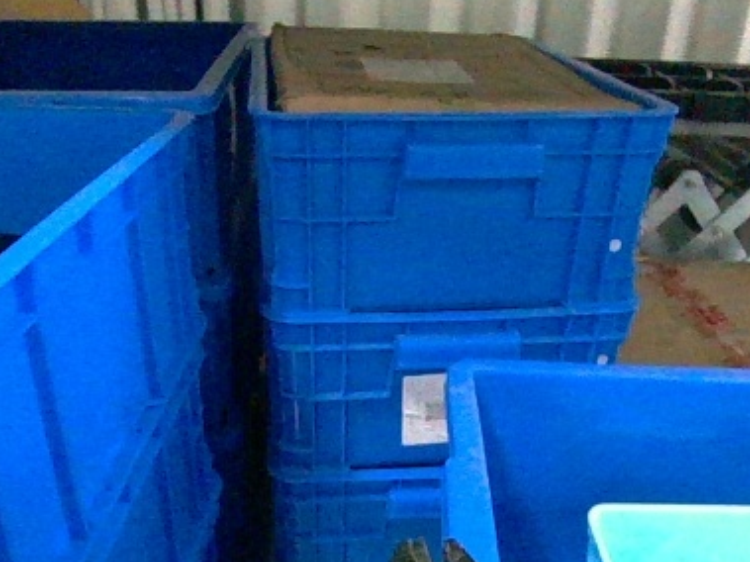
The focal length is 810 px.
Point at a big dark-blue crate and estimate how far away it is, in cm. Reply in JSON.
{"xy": [388, 208], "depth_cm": 60.3}
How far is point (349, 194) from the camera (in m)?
0.59
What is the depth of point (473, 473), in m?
0.43
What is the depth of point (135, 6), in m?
1.43
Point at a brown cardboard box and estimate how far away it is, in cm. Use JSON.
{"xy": [327, 70], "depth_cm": 70.7}
